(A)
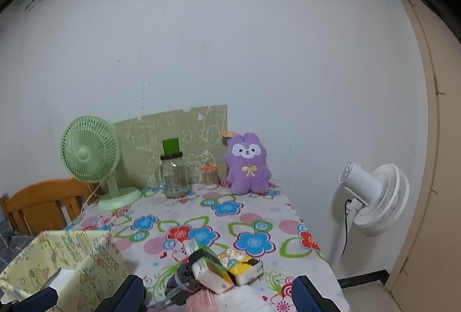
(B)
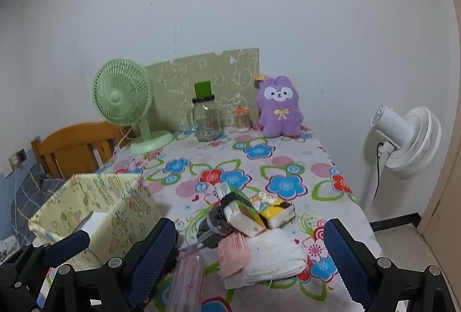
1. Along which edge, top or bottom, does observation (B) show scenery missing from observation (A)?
Bottom.
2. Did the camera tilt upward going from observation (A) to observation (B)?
No.
